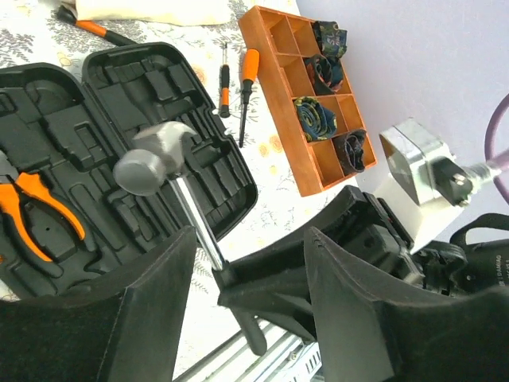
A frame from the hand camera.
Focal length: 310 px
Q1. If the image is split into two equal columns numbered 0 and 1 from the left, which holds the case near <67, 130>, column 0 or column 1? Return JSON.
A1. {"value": "column 0"}

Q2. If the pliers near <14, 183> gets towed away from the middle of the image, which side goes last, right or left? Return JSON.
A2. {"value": "right"}

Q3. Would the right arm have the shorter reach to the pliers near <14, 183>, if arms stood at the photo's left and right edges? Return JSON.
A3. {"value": "no"}

